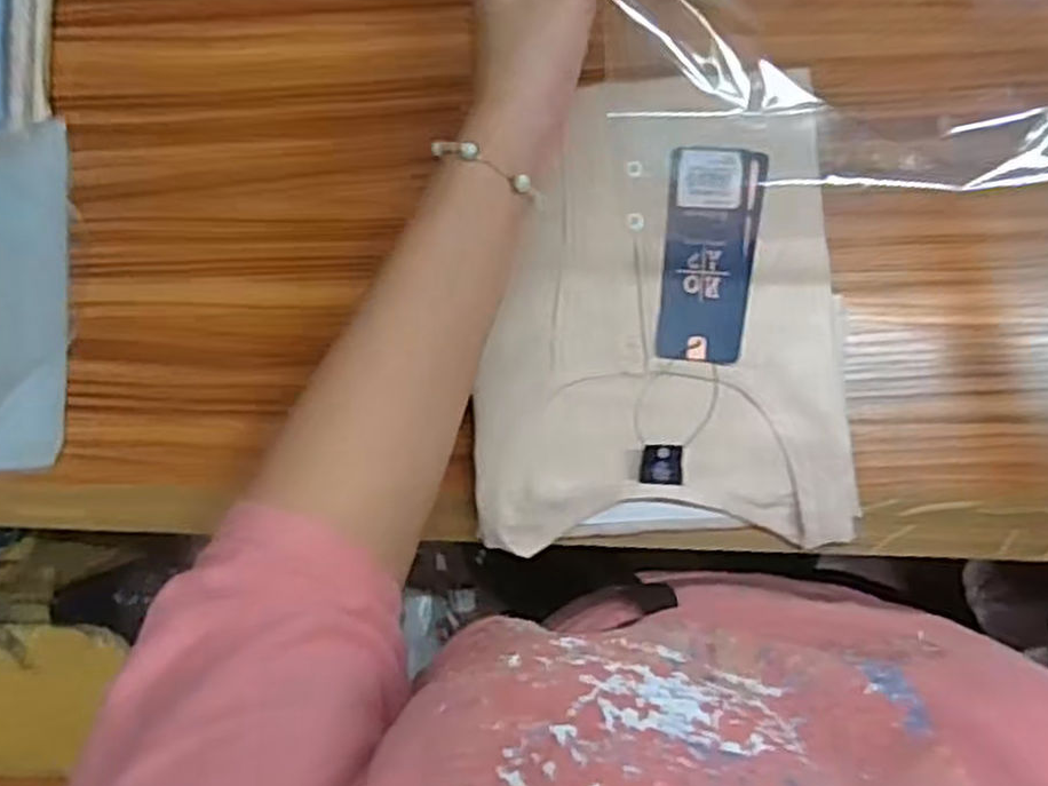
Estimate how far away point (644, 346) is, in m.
0.50
